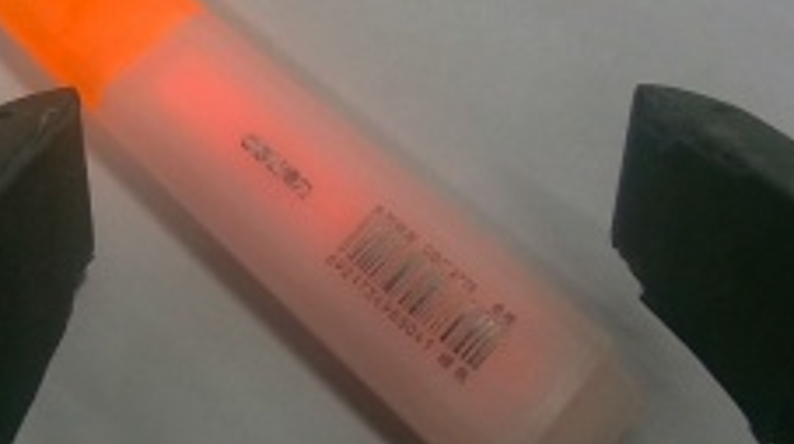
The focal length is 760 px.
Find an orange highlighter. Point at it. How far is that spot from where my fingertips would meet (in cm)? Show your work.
Where the fingertips would meet: pixel (359, 197), depth ≈ 11.2 cm
Orange highlighter: pixel (288, 201), depth ≈ 10.3 cm
Forward = object depth − fingertip depth = 10.3 − 11.2 = -0.9 cm
Right of the fingertips ≈ -1.0 cm
Down from the fingertips ≈ 0.0 cm
Distance = √(forward² + right² + down²) = √((-0.9)² + (-1.0)² + 0.0²) = 1.3 cm
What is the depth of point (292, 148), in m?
0.105
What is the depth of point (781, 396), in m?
0.073
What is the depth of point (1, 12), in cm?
12.2
